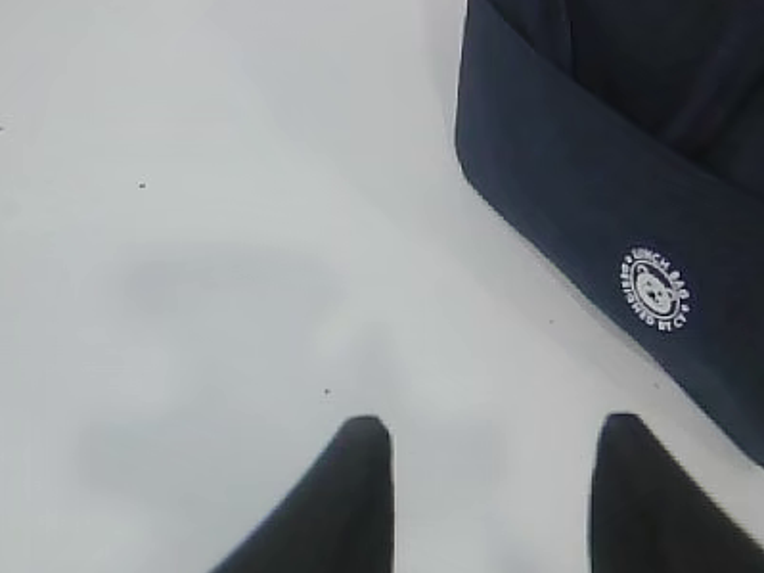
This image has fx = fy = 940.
left or right of the jaws: the lunch bag at pixel x=761, y=150 Right.
